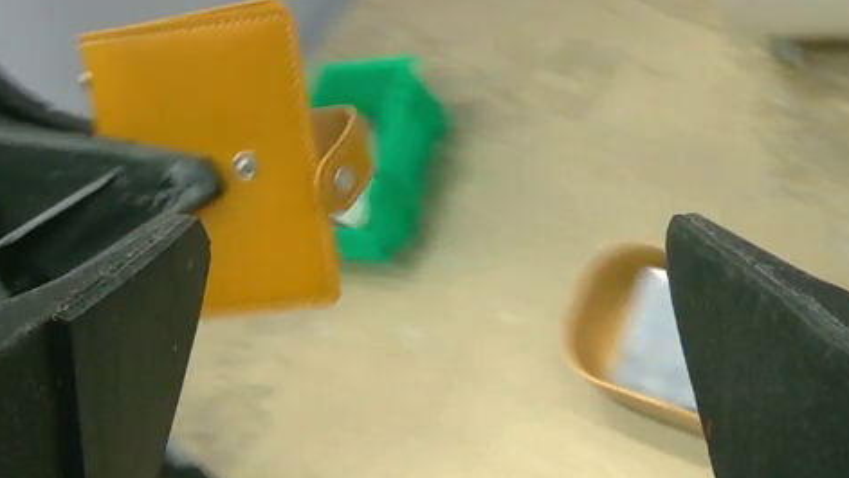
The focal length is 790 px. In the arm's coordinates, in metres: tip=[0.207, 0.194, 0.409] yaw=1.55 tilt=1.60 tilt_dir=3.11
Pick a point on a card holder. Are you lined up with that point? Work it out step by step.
Card holder: at (197, 82)
Going straight down, the gripper lands: below the image
Gap right in the image ≈ -0.098 m
Gap up in the image ≈ 0.097 m
Image right, in the arm's axes = (cos(yaw), sin(yaw)) = (cos(1.55), sin(1.55)) = (0.021, 1.000)
Image up, in the arm's axes = (-sin(yaw), cos(yaw)) = (-1.000, 0.021)
Move = gap right * image right + gap up * image up = -0.098 * (0.021, 1.000) + 0.097 * (-1.000, 0.021) = (-0.099, -0.096) m
Goal = tip + move = (0.207, 0.194) + (-0.099, -0.096) = (0.108, 0.098) m
Length of the move = sqrt((-0.099)^2 + (-0.096)^2) = 0.138 m
Lined up (within 0.02 m)? 0.138 >= 0.02, so no
